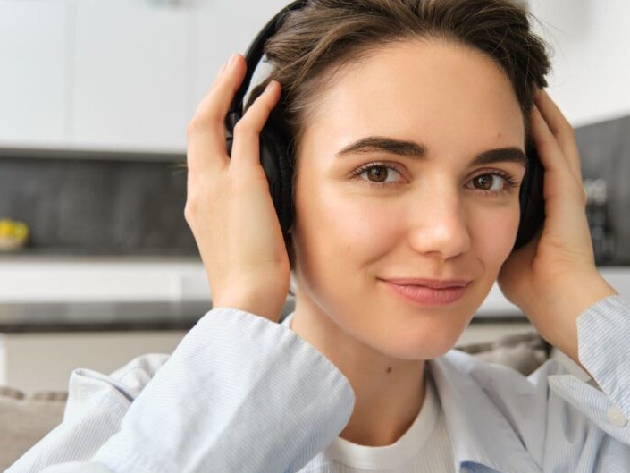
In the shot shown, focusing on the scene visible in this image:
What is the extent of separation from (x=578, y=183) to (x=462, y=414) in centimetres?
36

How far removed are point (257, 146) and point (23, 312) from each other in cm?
143

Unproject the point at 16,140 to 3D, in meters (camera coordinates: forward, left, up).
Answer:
(4.54, 1.81, 0.58)

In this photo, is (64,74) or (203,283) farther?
(64,74)

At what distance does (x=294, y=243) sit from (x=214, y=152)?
0.16m

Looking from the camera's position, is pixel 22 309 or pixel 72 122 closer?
pixel 22 309

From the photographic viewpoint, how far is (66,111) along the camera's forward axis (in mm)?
4553

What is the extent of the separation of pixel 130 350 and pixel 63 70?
293 cm

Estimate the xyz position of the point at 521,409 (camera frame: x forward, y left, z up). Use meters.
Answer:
(1.09, -0.29, -0.25)

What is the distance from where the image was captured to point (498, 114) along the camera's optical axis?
911 mm

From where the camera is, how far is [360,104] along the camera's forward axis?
2.94 ft

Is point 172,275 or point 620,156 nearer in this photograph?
point 620,156

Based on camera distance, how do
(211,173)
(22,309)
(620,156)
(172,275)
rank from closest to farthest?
(211,173) < (22,309) < (620,156) < (172,275)

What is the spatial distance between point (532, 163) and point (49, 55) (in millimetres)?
4040

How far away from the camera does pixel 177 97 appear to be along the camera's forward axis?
15.4 ft

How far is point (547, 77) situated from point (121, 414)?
2.91ft

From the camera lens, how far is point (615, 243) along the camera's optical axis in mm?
3452

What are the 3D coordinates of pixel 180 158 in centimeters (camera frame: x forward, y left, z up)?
(495, 89, 51)

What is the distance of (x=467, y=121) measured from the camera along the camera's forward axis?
2.88 feet

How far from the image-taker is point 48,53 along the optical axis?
4.49 m

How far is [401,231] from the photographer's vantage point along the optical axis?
0.87m

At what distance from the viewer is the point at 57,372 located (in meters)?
2.04

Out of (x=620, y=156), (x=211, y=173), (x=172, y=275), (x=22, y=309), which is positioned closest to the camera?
(x=211, y=173)
